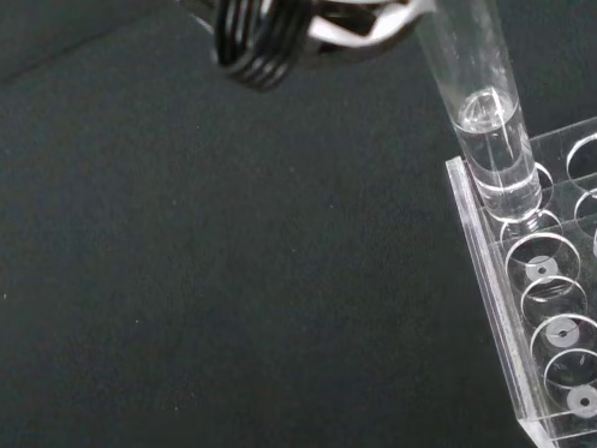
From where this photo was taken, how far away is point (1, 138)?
16.6 inches

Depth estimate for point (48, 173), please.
15.6 inches

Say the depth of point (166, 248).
13.6 inches

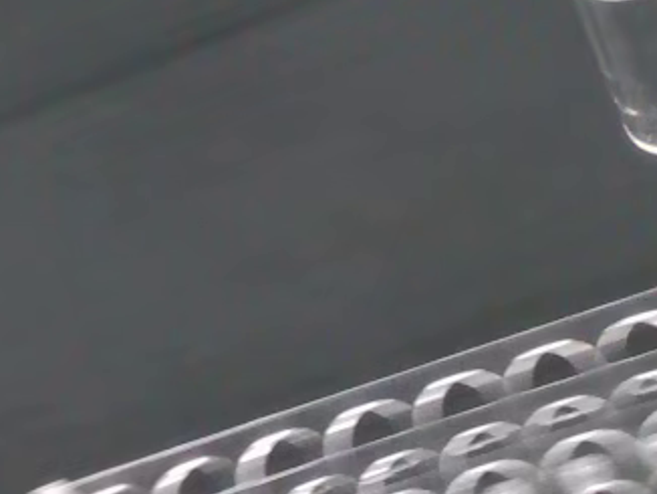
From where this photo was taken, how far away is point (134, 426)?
16.1 inches

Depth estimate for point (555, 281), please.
15.4 inches

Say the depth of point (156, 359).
16.5 inches

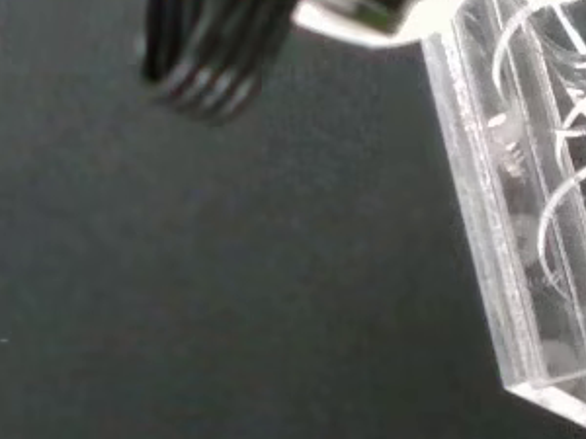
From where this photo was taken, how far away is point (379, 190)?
9.5 inches

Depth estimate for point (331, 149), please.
9.7 inches

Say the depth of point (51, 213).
10.9 inches

